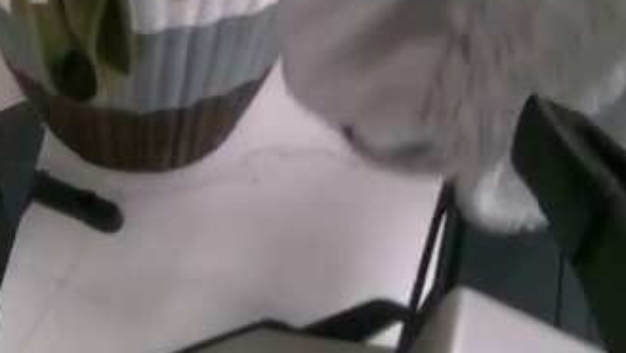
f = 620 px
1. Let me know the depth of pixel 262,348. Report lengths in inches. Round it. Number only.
23
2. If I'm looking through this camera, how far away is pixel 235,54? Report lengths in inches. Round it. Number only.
30
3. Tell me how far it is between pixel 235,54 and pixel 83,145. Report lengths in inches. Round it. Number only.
12
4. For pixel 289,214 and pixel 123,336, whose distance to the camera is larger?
pixel 289,214
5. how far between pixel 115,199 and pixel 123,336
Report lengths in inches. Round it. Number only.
8
